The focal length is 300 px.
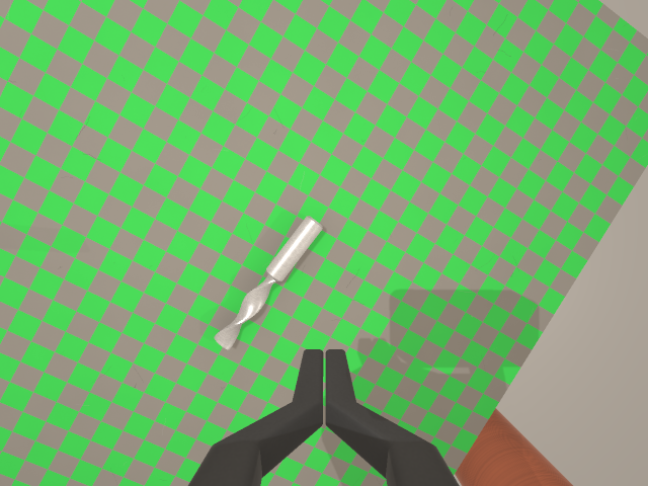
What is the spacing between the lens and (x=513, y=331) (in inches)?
8.26

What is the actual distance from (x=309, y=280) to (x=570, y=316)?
4.604 ft

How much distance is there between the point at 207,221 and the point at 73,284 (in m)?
0.088

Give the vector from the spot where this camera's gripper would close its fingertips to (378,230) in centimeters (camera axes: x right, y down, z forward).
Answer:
(3.5, -5.1, 8.5)

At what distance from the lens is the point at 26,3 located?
6.47 inches

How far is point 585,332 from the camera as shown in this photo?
118.8 centimetres

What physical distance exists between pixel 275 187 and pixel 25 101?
0.146 m

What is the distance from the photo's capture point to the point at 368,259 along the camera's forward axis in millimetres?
196

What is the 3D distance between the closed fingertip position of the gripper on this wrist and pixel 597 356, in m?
1.600

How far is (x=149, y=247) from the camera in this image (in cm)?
18.3

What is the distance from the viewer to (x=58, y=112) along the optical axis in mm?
171

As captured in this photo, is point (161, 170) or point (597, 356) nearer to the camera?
point (161, 170)

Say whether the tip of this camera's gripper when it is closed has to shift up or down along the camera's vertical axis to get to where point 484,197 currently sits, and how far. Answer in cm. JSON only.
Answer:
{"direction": "up", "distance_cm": 7.3}

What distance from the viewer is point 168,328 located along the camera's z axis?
189mm

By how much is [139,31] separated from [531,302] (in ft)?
0.975

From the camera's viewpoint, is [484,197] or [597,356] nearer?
[484,197]

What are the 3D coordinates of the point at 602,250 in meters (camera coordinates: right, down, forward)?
(1.069, 0.029, 1.157)

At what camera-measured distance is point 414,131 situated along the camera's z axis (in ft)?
0.621

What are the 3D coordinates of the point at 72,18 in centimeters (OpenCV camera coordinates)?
(-13.9, -12.4, 16.7)

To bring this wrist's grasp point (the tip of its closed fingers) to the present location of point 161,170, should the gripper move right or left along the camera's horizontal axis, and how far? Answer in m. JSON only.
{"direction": "left", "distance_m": 0.097}

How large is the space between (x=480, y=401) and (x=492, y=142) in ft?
0.584

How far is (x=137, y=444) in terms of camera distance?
0.196 metres

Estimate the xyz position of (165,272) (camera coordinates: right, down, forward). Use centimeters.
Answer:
(-9.7, 1.8, 18.6)

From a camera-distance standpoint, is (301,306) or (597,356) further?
(597,356)

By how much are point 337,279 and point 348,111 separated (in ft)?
0.344
